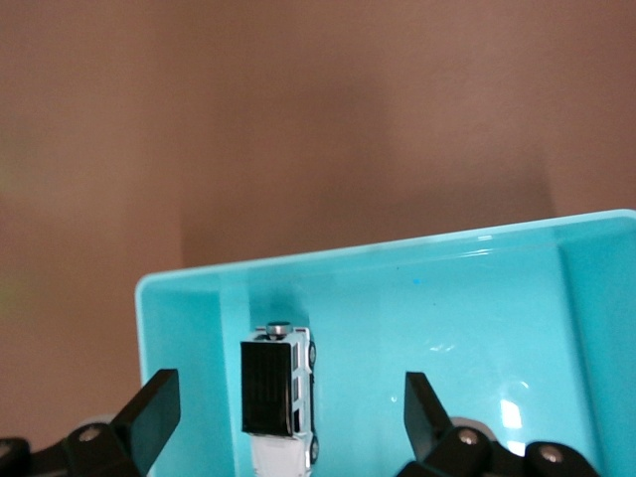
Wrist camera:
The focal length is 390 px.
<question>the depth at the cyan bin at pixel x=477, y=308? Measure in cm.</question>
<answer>The cyan bin at pixel x=477, y=308 sits about 30.9 cm away.</answer>
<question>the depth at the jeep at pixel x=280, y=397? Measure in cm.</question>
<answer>The jeep at pixel x=280, y=397 sits about 29.1 cm away.</answer>
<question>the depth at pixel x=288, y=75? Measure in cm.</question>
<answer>Pixel x=288, y=75 sits about 36.7 cm away.</answer>
